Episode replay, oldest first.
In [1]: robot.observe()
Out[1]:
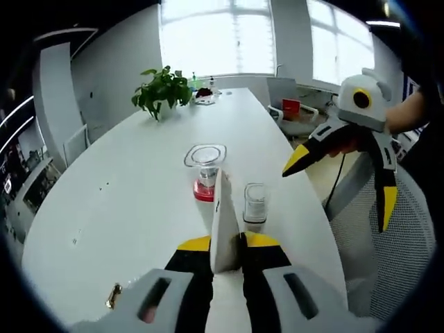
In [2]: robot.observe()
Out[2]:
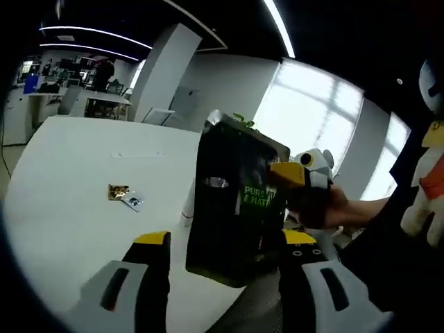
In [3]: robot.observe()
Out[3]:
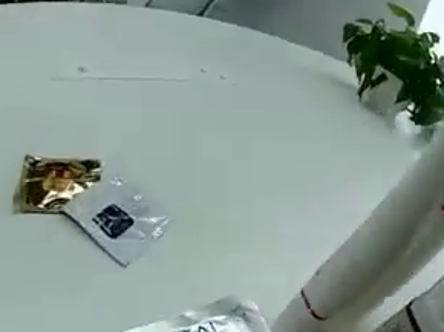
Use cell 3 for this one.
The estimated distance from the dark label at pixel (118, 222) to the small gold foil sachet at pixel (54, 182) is 0.06 m.
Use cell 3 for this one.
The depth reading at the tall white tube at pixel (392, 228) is 0.14 m.
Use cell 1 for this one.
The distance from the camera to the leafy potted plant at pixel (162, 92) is 0.67 m.
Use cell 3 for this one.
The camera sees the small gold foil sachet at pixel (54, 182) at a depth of 0.22 m.
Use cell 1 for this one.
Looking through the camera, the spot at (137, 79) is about 1.85 m away.
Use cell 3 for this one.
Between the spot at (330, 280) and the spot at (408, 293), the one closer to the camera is the spot at (330, 280).
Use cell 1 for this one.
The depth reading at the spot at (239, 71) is 1.95 m.
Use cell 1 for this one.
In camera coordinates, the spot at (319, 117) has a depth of 1.69 m.
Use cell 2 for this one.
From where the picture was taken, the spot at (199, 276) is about 0.22 m away.
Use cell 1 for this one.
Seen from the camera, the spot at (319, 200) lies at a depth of 0.27 m.
